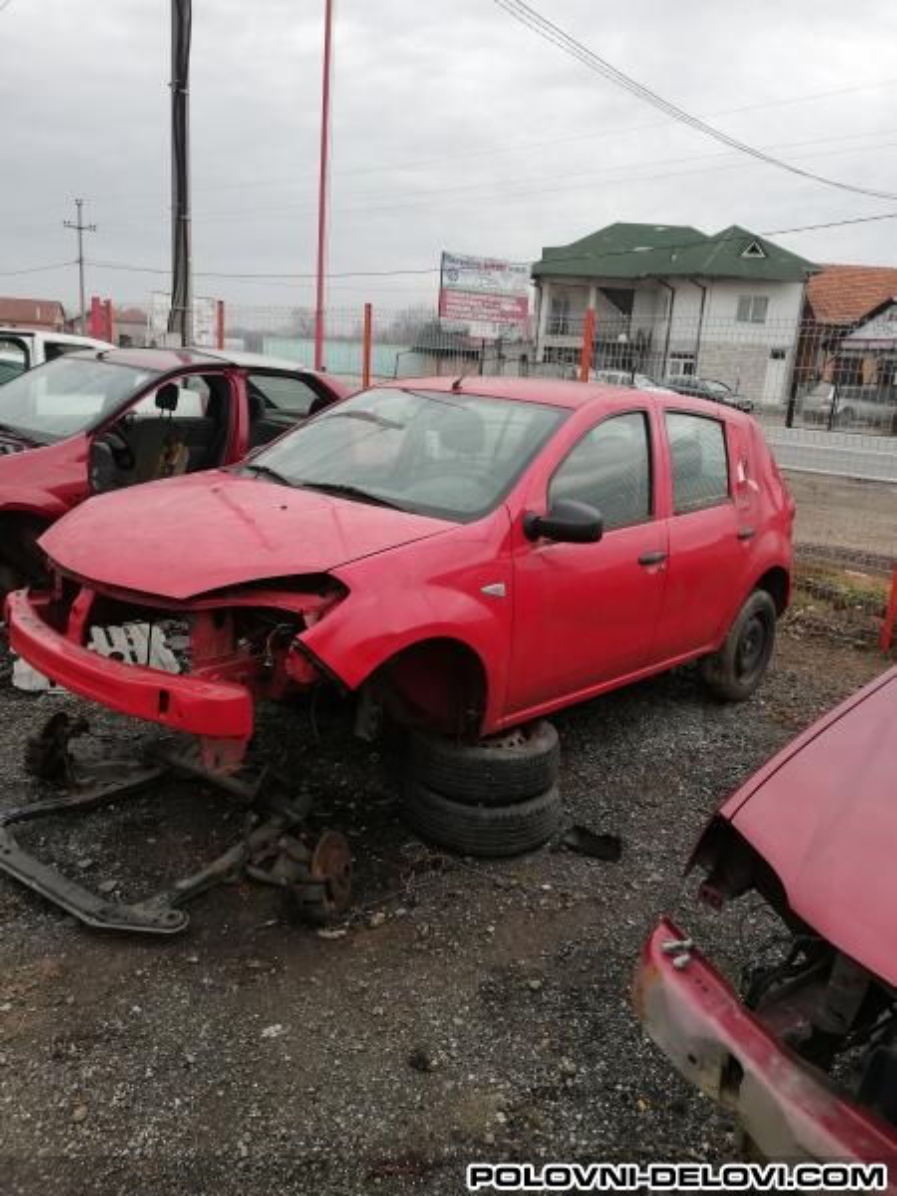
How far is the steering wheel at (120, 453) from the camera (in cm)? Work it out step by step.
Edge pixels: (108, 429), (131, 470)
Physical size ≈ 29.4 cm
Size in the image = √((131 − 108)² + (470 − 429)²) = 47 px
Focal length ≈ 950 px
Depth = focal length × physical size / size in the image = 950 × 29.4 / 47 = 594.3 cm
